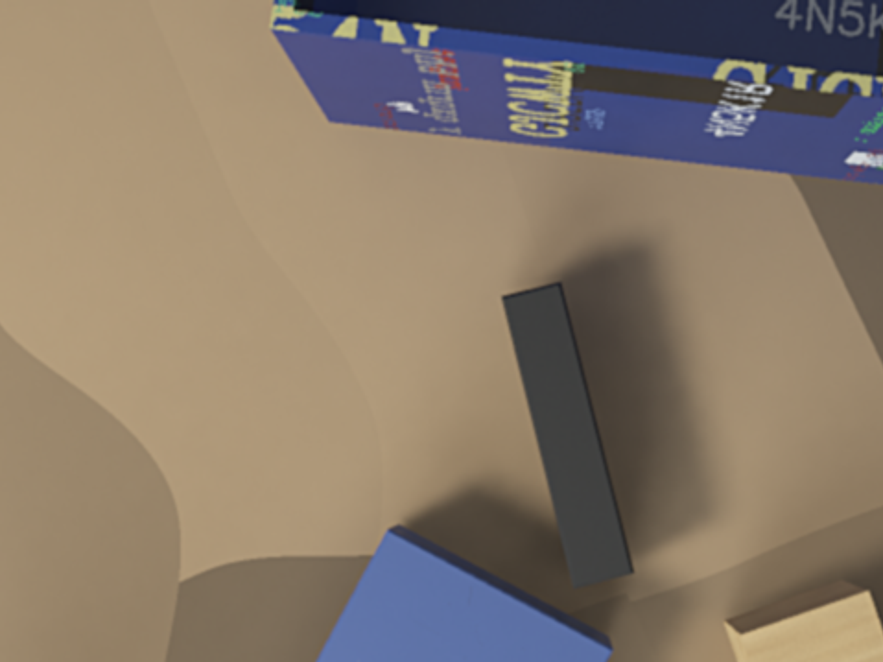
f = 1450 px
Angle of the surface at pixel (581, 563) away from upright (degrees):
89
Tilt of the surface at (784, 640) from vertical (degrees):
90
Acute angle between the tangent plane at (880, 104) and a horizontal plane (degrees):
88
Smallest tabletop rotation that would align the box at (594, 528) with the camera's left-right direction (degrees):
76
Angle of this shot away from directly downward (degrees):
7
